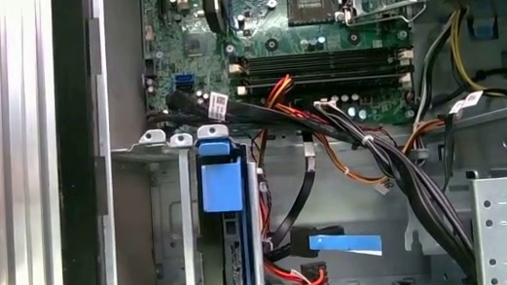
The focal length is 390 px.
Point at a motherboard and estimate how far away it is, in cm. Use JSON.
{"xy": [251, 4], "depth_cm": 35.8}
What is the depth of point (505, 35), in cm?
35.0
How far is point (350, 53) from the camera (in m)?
0.34
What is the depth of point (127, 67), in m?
0.32
